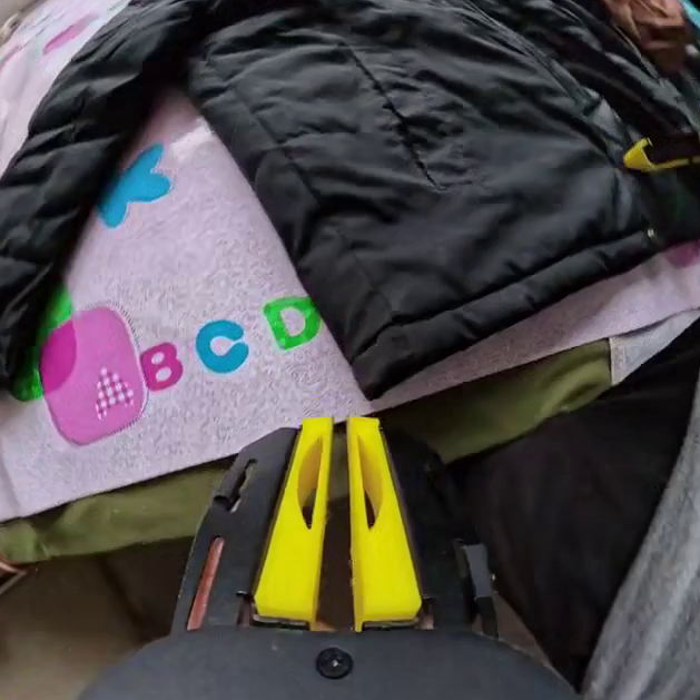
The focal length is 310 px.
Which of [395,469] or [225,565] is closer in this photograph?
[225,565]

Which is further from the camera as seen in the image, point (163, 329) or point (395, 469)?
point (163, 329)

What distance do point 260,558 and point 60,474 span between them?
0.27m

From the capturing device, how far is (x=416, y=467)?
0.09m

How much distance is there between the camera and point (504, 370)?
202mm

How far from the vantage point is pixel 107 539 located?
0.18m

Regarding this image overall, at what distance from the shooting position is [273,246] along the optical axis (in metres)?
0.20

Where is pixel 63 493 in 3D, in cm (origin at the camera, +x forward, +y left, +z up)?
(18.2, 25.3, -11.0)

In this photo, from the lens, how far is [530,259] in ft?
0.59

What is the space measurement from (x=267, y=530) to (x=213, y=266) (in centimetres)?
18.3

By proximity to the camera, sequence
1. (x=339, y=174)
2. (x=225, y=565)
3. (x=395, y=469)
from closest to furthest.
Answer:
(x=225, y=565) → (x=395, y=469) → (x=339, y=174)

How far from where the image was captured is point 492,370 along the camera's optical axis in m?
0.20

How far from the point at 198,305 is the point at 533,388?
0.24m

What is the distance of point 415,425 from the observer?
20.2 centimetres

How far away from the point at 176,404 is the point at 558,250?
277 millimetres

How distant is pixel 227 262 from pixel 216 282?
15mm

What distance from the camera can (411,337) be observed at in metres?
0.17

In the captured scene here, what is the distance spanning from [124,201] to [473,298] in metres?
0.27

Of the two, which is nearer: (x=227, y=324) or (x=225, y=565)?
(x=225, y=565)

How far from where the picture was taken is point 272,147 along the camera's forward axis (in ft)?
0.59

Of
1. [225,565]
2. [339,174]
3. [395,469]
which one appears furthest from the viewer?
[339,174]

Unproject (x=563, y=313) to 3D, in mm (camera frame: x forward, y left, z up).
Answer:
(207, -158, 35)

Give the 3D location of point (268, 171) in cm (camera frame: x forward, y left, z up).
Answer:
(18.2, 4.8, 11.4)
